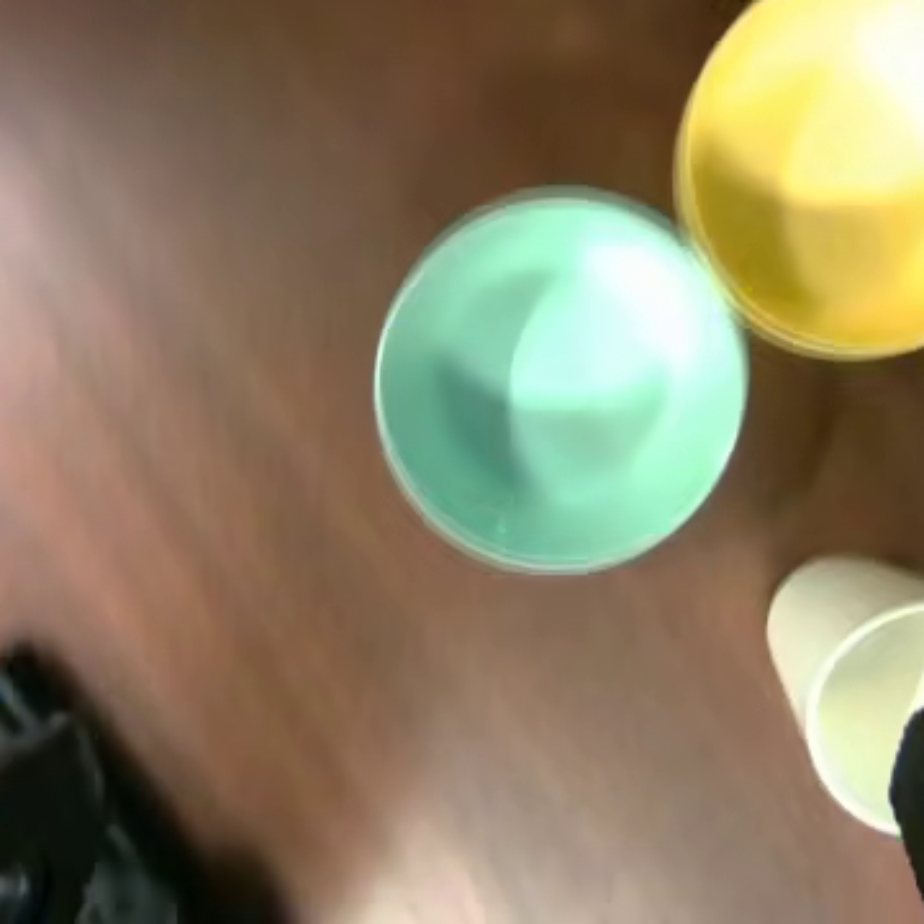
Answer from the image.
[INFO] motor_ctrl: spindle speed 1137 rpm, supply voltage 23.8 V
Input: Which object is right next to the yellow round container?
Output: The mint green round container is right next to it.
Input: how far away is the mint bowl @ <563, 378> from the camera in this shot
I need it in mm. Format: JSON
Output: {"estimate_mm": 317}
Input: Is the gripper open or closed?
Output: The gripper is open.
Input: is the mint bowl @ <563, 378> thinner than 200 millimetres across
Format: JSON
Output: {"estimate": true}
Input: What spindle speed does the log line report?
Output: 1137 rpm
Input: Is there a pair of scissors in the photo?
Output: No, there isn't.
